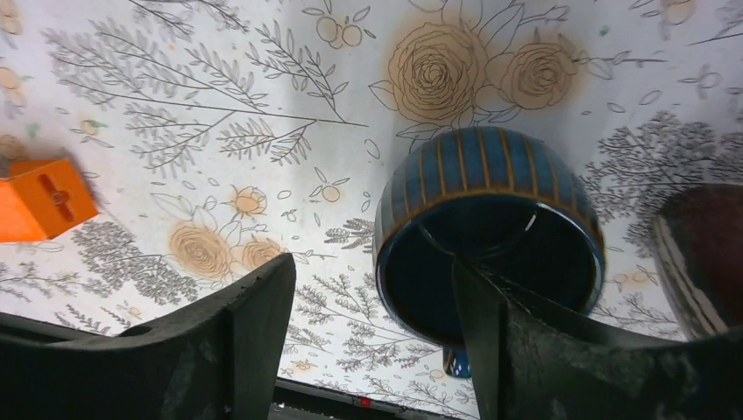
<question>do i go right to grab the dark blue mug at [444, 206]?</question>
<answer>yes</answer>
